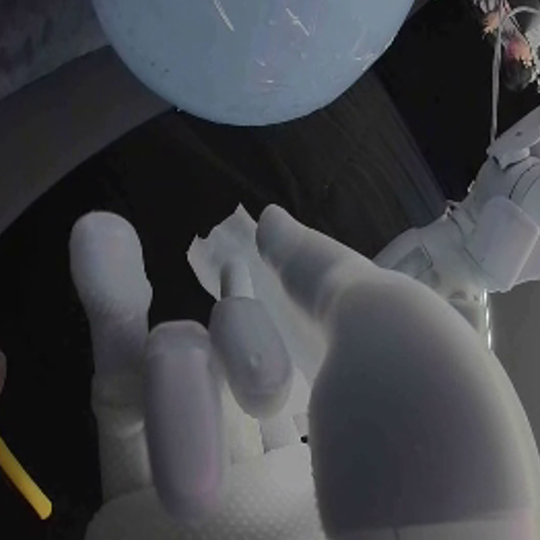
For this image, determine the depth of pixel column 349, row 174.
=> About 124.7 centimeters from the camera.
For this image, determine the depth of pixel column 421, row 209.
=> About 177.9 centimeters from the camera.
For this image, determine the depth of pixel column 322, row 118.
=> About 126.3 centimeters from the camera.
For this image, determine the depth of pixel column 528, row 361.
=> About 113.7 centimeters from the camera.
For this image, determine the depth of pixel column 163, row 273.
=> About 61.0 centimeters from the camera.
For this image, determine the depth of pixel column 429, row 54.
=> About 192.7 centimeters from the camera.
